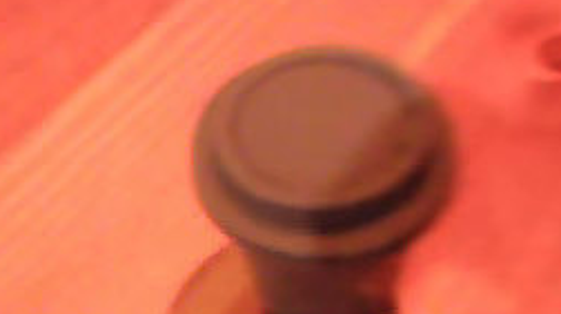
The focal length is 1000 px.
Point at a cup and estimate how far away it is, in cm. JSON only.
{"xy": [319, 150], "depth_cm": 13.1}
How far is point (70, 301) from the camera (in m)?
0.162
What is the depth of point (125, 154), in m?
0.183
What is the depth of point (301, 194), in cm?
12.6
